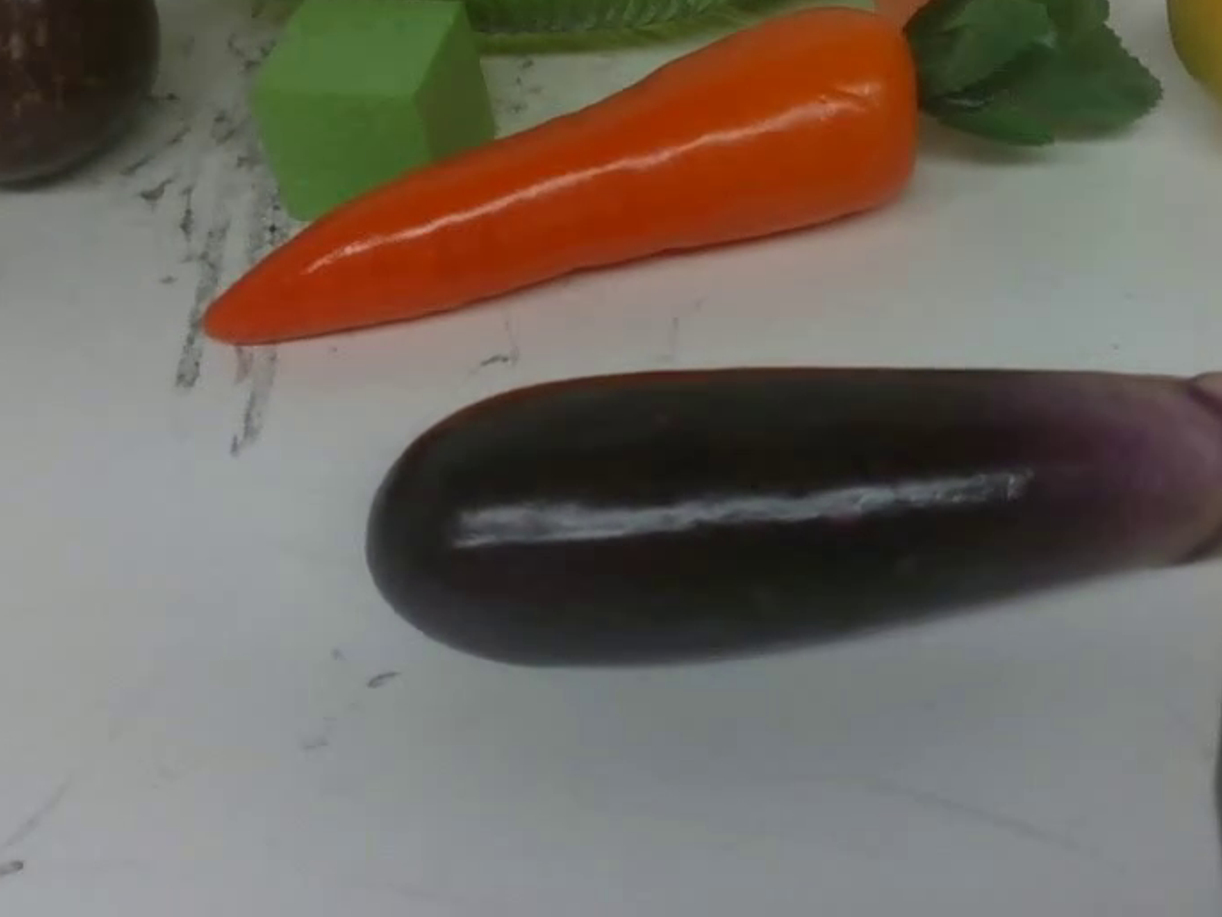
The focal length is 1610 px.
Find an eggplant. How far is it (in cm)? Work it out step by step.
Pixel: (639, 518)
Opposite edges: (877, 368), (891, 624)
Size in the image = √((891 − 877)² + (624 − 368)²) = 256 px
Physical size ≈ 4.0 cm
Depth = focal length × physical size ÷ size in the image = 1610 × 4.0 ÷ 256 = 25.2 cm
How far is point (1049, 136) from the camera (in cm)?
33.3
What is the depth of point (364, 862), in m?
0.237
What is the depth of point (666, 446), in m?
0.241
